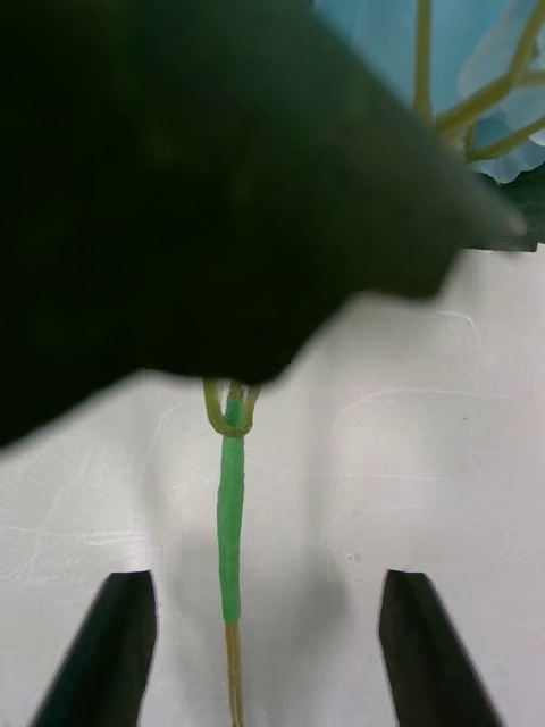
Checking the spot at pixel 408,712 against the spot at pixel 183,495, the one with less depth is the spot at pixel 408,712.
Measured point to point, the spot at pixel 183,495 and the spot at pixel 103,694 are 5.5 cm apart.
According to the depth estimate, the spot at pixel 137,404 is 12.2 cm from the camera.
